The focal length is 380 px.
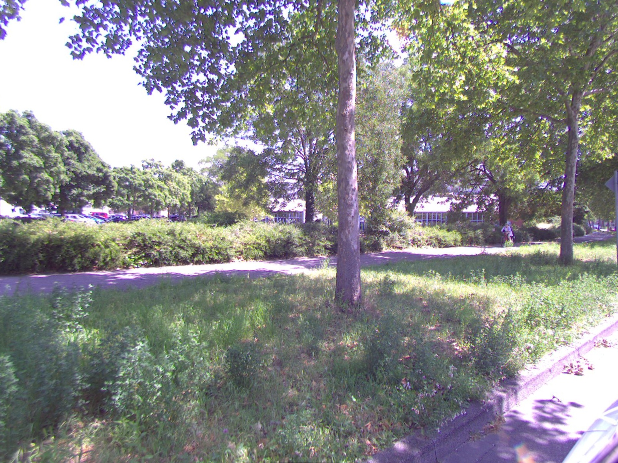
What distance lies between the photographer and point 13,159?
89.9ft

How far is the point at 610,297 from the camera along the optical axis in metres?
6.39

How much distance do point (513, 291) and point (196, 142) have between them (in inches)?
265

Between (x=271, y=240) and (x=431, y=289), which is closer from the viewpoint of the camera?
(x=431, y=289)

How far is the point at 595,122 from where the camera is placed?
55.5 feet

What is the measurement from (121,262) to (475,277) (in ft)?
30.5

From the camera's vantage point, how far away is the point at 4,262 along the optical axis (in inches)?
360

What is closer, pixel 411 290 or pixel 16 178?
pixel 411 290

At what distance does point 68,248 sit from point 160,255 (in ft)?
7.67

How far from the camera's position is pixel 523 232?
31043 millimetres

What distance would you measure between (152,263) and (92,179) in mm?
36632

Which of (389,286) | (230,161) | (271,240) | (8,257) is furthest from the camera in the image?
(230,161)

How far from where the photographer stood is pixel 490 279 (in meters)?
8.76

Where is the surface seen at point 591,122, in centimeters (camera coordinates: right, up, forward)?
(1243, 461, 1701)

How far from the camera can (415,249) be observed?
19502 mm

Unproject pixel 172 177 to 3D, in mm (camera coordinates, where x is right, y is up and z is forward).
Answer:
(-22811, 8713, 63677)

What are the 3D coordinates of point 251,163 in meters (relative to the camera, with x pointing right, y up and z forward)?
(-2.67, 3.04, 17.74)

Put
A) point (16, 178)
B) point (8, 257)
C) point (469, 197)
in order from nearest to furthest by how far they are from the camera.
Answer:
point (8, 257) < point (16, 178) < point (469, 197)

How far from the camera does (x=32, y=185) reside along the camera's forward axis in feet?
111

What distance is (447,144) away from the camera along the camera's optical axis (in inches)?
592

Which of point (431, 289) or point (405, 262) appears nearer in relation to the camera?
point (431, 289)

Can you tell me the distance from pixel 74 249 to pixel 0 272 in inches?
64.2

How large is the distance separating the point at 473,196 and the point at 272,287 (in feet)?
136
